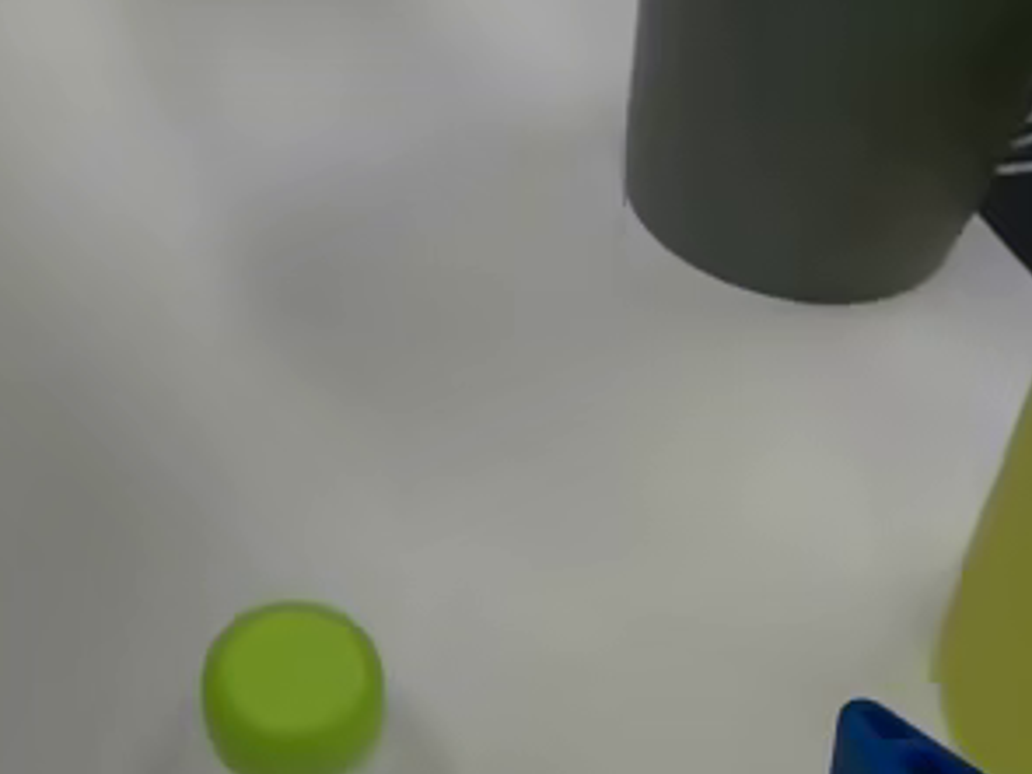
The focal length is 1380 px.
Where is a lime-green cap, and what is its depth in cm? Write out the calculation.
Location: (274, 691)
Edges: (201, 696), (383, 696)
Apparent span = 383 - 201 = 182 px
Physical span ≈ 3.1 cm
Distance = focal length · physical span / apparent span = 1380 · 3.1 / 182 = 23.5 cm
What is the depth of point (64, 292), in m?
0.604
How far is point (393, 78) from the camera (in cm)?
73.0
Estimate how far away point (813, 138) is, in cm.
54.0
